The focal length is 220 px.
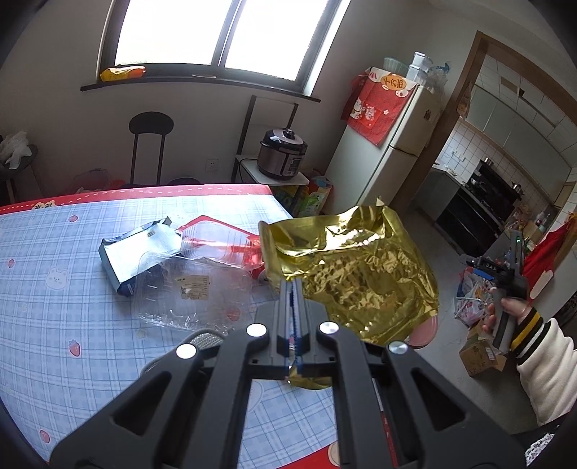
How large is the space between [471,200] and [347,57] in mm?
2477

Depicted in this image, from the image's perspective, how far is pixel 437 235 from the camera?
2.664 metres

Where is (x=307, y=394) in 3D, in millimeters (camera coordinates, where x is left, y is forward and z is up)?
(-29, 276, -252)

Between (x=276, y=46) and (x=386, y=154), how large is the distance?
3.541 feet

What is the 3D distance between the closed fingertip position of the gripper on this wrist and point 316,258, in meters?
0.025

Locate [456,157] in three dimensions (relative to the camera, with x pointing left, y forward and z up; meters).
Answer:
(-2.713, 2.684, 1.206)

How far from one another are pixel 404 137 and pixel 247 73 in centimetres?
114.0

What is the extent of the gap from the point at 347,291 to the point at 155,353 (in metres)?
0.300

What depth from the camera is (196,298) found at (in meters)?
0.316

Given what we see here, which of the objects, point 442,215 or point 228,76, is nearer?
point 228,76

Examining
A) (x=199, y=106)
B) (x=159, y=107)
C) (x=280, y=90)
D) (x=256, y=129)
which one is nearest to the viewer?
(x=159, y=107)

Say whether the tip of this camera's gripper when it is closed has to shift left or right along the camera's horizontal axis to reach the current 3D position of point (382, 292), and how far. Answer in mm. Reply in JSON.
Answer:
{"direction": "right", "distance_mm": 62}

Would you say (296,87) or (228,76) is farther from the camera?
(296,87)

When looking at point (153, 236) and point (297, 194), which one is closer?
point (153, 236)

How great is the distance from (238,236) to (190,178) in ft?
4.151

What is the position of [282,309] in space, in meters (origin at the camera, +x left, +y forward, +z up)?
(0.003, 0.098, -0.036)

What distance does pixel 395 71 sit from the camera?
115.0 centimetres

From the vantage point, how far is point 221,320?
0.327 m

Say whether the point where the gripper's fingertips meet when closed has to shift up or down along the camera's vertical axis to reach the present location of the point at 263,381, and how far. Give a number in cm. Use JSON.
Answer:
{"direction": "down", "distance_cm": 19.0}

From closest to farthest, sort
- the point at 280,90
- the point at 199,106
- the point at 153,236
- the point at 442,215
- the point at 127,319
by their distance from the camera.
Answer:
the point at 127,319
the point at 153,236
the point at 199,106
the point at 280,90
the point at 442,215

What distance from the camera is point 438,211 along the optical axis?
2731mm

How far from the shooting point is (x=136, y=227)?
0.399 meters

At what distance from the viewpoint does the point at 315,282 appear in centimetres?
12.5

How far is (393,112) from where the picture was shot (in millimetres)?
1228

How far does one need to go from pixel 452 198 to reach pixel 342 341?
11.129 ft

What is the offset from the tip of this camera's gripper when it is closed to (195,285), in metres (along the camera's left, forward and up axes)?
(0.146, 0.190, -0.049)

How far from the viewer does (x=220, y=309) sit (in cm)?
33.1
